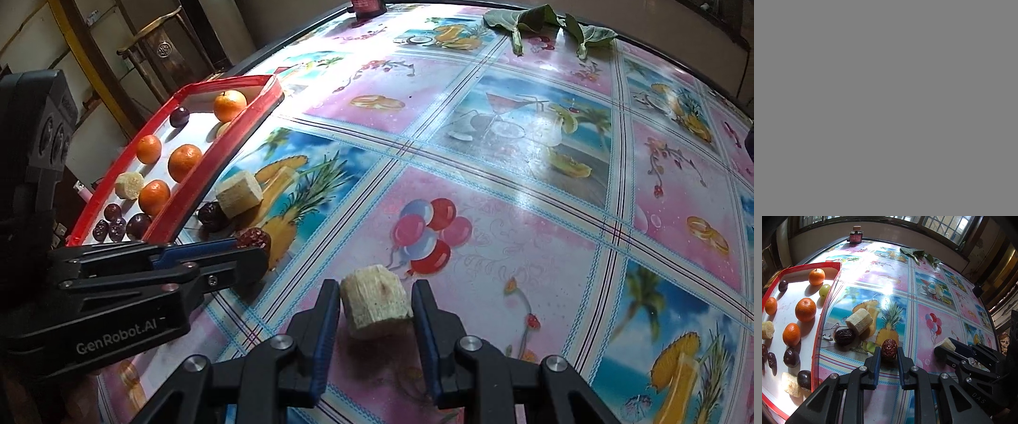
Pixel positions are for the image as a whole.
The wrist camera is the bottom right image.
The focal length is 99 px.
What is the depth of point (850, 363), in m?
0.11
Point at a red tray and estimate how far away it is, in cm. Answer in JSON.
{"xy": [825, 308], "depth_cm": 12.2}
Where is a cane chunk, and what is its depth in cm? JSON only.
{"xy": [859, 320], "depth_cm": 11.8}
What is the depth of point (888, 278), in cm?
21.1
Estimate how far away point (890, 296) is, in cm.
18.2
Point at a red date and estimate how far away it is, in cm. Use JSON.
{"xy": [889, 349], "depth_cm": 11.5}
